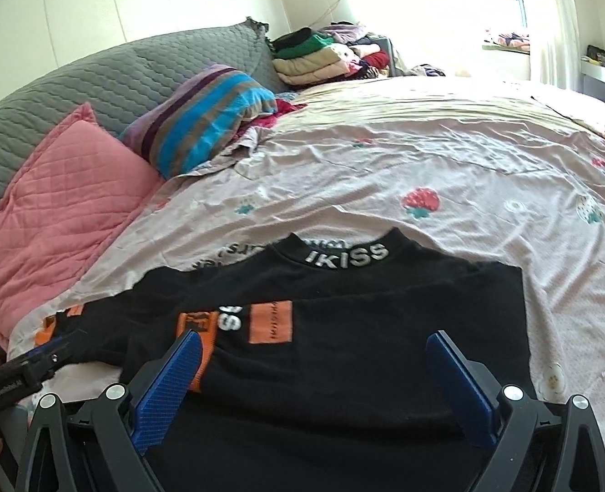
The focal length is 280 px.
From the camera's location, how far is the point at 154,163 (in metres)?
0.715

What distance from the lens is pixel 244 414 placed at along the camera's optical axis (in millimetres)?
194

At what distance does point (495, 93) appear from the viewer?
2.767 feet

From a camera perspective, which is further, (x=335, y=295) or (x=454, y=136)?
(x=454, y=136)

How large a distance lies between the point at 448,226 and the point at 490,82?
4.546 ft

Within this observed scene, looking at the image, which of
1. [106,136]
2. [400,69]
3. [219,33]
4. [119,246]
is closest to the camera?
[119,246]

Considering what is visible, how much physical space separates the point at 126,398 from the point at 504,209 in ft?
1.422

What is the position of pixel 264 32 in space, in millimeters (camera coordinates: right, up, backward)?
(-271, 1434, -1461)

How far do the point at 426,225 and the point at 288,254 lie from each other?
18.3cm

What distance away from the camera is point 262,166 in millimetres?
611

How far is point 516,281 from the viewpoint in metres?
0.213

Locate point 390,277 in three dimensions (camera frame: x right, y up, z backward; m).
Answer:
(0.090, -0.032, -0.276)

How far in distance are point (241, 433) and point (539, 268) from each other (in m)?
0.341

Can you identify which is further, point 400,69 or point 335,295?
point 400,69

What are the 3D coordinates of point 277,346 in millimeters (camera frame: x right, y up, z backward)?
(-23, -92, -246)

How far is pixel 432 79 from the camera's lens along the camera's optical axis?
3.819ft

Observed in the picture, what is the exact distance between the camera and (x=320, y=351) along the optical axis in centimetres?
23.2

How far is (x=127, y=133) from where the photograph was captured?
28.60 inches

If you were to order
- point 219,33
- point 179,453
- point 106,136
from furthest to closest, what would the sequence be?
point 219,33, point 106,136, point 179,453

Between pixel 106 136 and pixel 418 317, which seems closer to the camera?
pixel 418 317

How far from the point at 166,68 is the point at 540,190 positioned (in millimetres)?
1318

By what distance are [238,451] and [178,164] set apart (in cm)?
72.1

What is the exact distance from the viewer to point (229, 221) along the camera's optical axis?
462 mm
